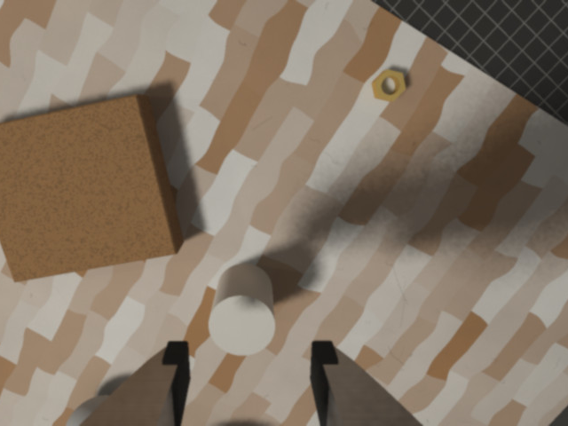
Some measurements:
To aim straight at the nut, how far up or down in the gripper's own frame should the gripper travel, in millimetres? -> 98 up
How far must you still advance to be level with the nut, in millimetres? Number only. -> 74
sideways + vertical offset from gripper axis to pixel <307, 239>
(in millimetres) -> 31 right, 18 up
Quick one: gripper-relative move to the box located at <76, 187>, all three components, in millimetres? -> 82 left, 50 up, 59 forward
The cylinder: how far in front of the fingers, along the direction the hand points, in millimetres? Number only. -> 36
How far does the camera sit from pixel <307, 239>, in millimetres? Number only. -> 208
